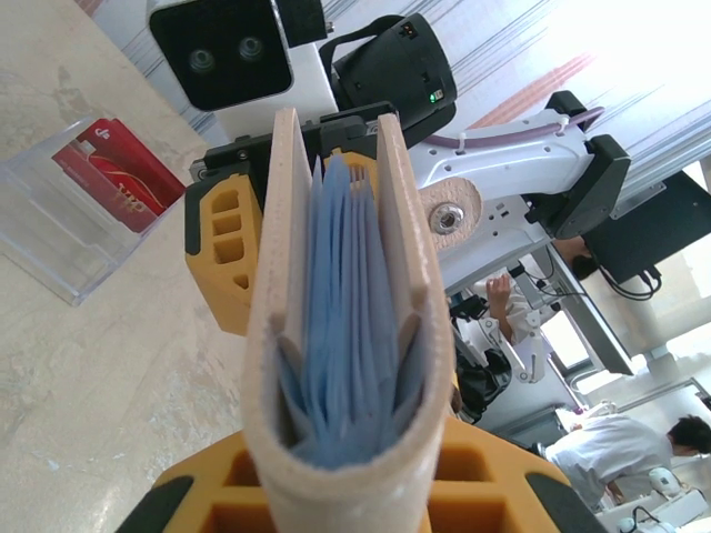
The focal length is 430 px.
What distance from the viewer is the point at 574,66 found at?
716 millimetres

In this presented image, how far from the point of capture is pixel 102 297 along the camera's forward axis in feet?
1.201

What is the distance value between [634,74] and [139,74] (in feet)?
2.611

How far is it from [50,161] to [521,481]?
1.419 feet

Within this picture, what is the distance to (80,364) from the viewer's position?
0.318 metres

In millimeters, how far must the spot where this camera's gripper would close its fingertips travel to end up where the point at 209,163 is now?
133

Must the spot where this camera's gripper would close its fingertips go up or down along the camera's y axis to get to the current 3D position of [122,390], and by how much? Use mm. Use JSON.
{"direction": "down", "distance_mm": 65}

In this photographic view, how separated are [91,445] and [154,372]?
0.084m

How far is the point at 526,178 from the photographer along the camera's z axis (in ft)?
1.213

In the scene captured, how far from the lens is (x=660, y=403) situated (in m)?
3.202

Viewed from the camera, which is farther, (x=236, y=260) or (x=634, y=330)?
(x=634, y=330)

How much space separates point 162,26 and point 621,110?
840 millimetres

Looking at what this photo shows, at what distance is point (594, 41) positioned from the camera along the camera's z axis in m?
0.700

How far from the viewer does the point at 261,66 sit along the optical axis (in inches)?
6.27

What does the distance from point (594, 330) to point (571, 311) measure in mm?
88

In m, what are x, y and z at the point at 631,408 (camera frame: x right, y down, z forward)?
(2.129, 1.096, 3.250)

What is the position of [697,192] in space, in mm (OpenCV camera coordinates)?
(705, -145, 872)

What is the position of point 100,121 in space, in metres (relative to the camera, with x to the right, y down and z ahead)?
(-0.212, -0.120, 0.364)

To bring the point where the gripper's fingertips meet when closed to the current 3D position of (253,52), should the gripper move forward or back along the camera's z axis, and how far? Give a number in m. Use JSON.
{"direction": "forward", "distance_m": 0.061}

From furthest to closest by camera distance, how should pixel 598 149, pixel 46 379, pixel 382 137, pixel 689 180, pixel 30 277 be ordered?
pixel 689 180, pixel 598 149, pixel 30 277, pixel 46 379, pixel 382 137

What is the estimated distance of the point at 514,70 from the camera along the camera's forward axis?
0.714m

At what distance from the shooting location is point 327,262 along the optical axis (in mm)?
71

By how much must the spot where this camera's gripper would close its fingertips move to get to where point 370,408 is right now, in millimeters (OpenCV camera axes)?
(2, -16, -40)

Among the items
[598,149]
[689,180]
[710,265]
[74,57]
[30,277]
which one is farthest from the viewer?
[710,265]

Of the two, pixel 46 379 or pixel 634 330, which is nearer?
pixel 46 379

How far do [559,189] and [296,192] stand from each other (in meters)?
0.385

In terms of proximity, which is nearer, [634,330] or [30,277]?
[30,277]
